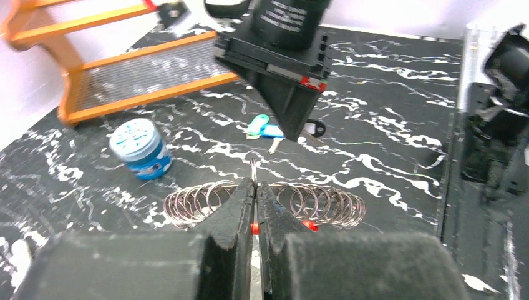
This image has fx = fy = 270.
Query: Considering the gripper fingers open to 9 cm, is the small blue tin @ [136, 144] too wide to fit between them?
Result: Nope.
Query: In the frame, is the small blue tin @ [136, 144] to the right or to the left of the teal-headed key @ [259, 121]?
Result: left
